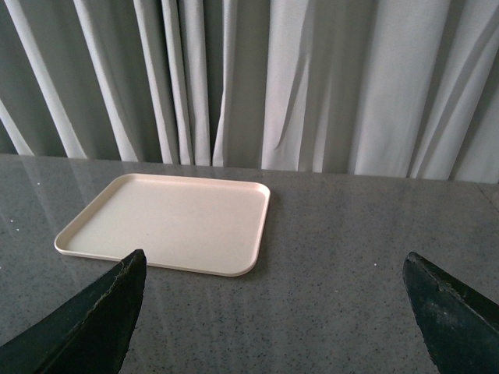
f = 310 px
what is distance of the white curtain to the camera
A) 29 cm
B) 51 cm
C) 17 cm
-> B
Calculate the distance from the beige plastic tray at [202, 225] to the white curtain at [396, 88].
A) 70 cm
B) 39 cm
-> B
